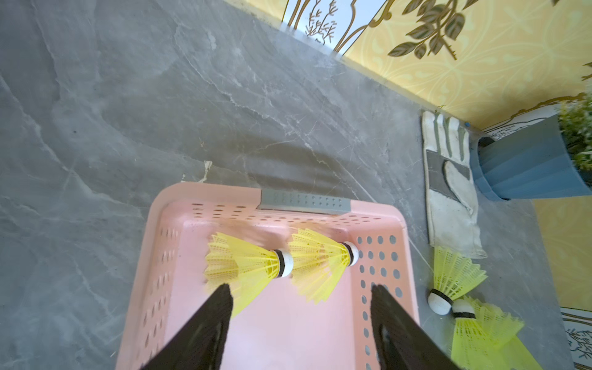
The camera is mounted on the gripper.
lateral move to align with the pink perforated plastic storage box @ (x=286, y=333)	1 cm to the left
jaw tips to the pink perforated plastic storage box forward along the tool axis	6 cm
